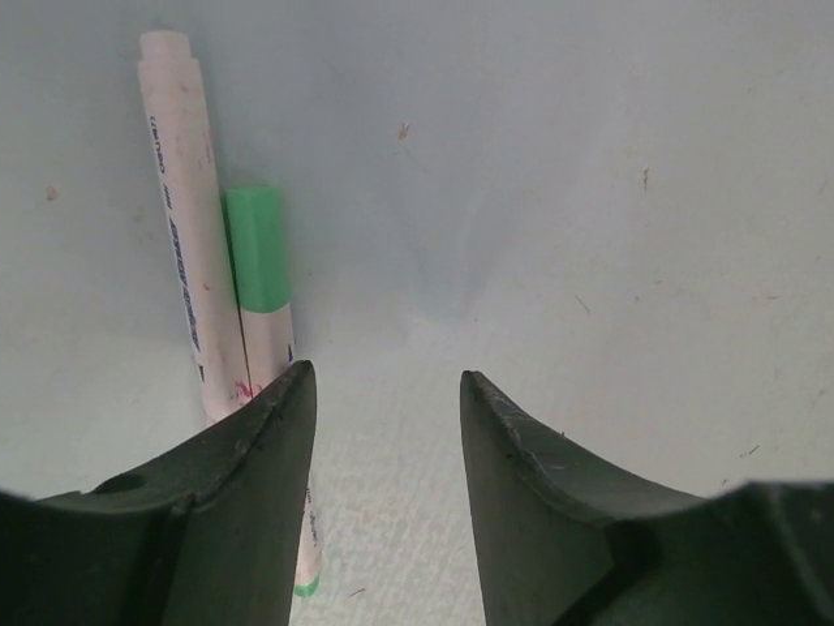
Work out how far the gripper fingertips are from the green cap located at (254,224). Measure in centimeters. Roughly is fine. About 5cm
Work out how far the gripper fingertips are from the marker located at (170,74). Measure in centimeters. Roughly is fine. About 9cm
